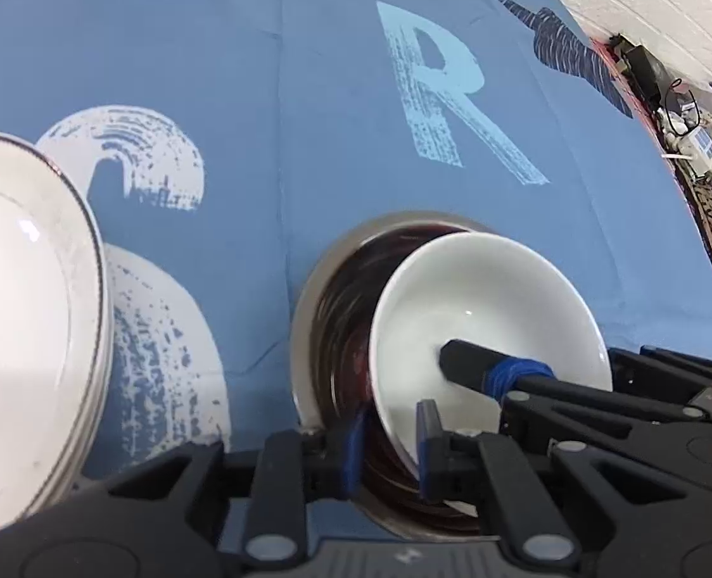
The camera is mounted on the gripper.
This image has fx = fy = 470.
Prompt: From where the camera is, is the spot at (652, 67) the more distant one compared to the spot at (567, 100)? (Y/N)
Response: Y

Prompt: From where the camera is, is the spot at (36, 368) the more distant one compared to the spot at (263, 259)? (Y/N)
Response: N

Prompt: From where the camera is, is the spot at (212, 57) the more distant one compared to the spot at (80, 209)? (Y/N)
Response: Y

Prompt: Is the spot at (38, 161) less than 32 cm away from where the picture was taken? (Y/N)
Response: Y

Prompt: Determine the distance from the spot at (80, 209) to the spot at (567, 100). (in cm) Answer in a sentence.
Response: The direct distance between the spot at (80, 209) and the spot at (567, 100) works out to 45.3 cm.

Prompt: Estimate the distance that separates the spot at (212, 57) and the spot at (263, 259). (in cm) Answer in a sentence.
Response: The Euclidean distance from the spot at (212, 57) to the spot at (263, 259) measures 15.6 cm.

